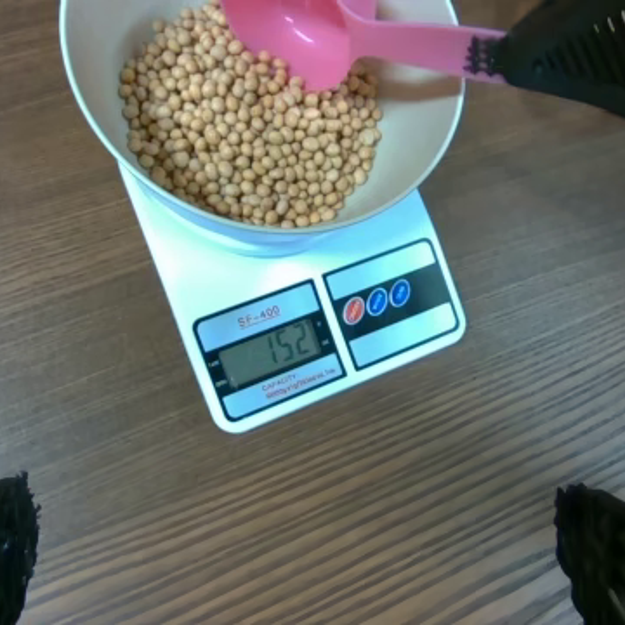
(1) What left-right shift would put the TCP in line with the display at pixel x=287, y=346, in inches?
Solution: Left 0.5 inches.
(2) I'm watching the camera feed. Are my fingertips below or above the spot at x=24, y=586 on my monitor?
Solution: Above.
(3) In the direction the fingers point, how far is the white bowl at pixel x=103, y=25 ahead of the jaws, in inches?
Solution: 8.0 inches.
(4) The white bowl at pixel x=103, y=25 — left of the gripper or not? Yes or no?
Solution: Yes.
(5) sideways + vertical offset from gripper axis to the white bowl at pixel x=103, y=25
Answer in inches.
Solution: Left 3.6 inches / up 3.1 inches.
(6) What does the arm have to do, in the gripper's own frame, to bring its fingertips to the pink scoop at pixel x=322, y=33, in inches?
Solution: Right 0.2 inches / up 2.9 inches / forward 9.0 inches.
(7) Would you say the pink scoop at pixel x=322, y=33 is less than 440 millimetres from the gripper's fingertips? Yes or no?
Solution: Yes.
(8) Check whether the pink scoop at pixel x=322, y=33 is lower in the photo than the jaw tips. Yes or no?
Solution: No.
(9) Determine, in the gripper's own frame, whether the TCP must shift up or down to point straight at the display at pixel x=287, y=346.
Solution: Down.
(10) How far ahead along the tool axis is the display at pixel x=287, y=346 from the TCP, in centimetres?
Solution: 19.0 centimetres.
